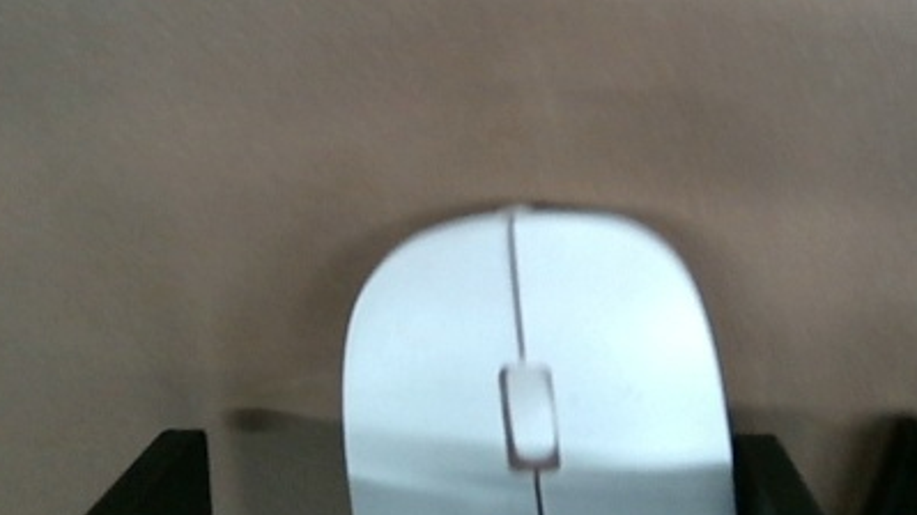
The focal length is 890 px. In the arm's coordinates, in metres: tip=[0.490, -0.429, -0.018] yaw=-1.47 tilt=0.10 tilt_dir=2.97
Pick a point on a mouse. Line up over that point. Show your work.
Mouse: pixel (538, 463)
Where the gripper would land: (470, 487)
Gap right in the picture ~ 0.014 m
Gap up in the picture ~ 0.025 m
Picture right, in the arm's axes = (cos(yaw), sin(yaw)) = (cos(-1.47), sin(-1.47)) = (0.101, -0.995)
Picture up, in the arm's axes = (-sin(yaw), cos(yaw)) = (0.995, 0.101)
Move = gap right * picture right + gap up * picture up = 0.014 * (0.101, -0.995) + 0.025 * (0.995, 0.101) = (0.026, -0.011) m
New position = tip + move = (0.490, -0.429) + (0.026, -0.011) = (0.516, -0.440) m
Length of the move = sqrt(0.026**2 + (-0.011)**2) = 0.028 m
Lined up to begin with (within 0.02 m)? 0.028 >= 0.02, so no
